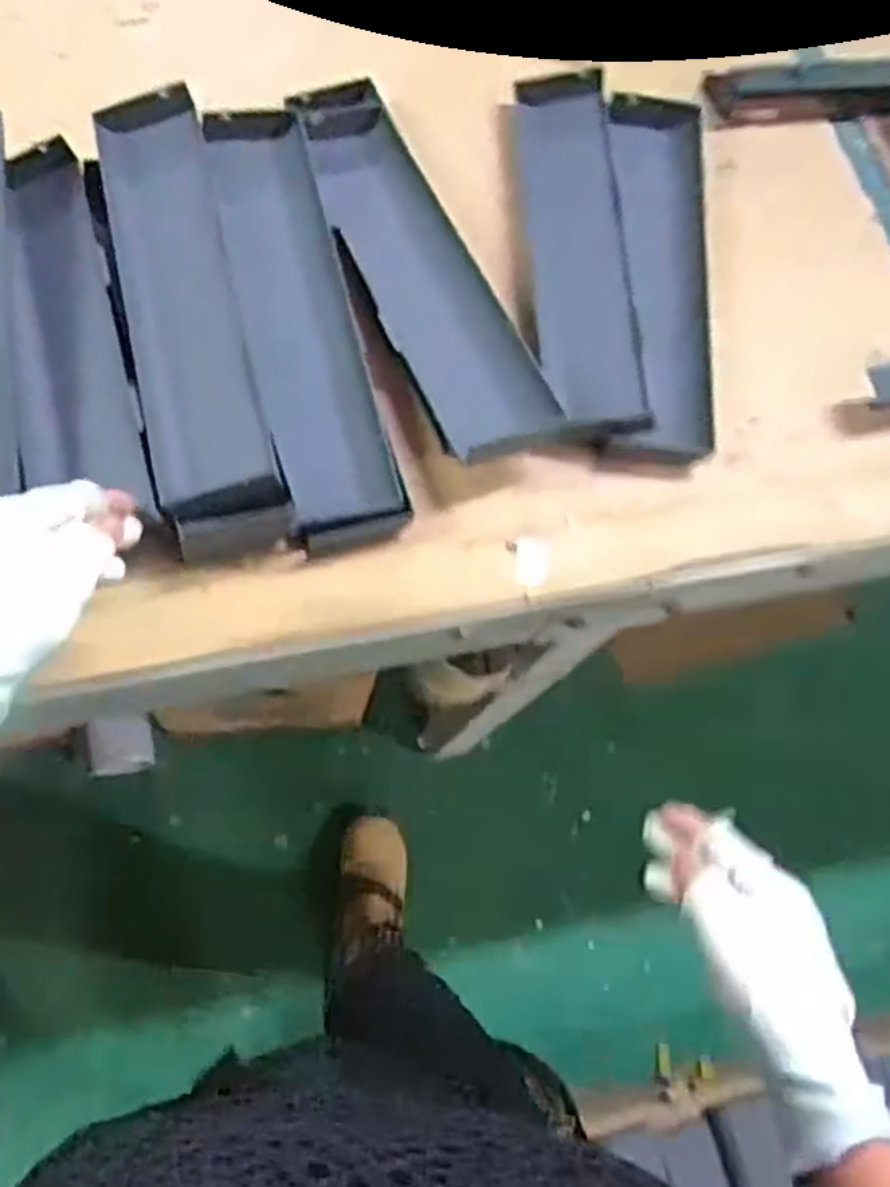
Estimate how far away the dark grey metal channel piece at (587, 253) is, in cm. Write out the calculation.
Opposite edges: (547, 76), (599, 435)
Actual size ~ 28.5 cm
Size in pixels = sqrt((599 - 547)**2 + (435 - 76)**2) = 363 px
Focal length ~ 890 px
Distance = focal length * actual size / size in pixels = 890 * 28.5 / 363 = 69.9 cm
